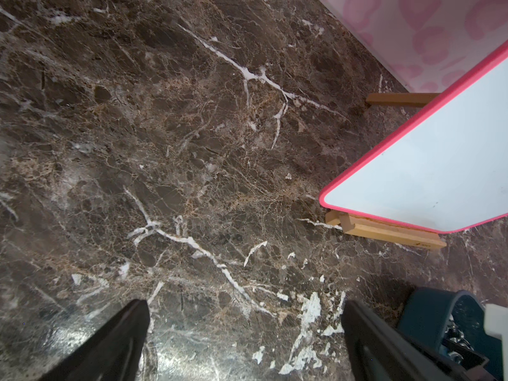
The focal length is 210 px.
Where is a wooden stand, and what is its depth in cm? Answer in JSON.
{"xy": [363, 226], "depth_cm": 26.3}
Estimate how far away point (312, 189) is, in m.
0.31
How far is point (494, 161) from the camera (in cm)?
19.7
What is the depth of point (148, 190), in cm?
23.1
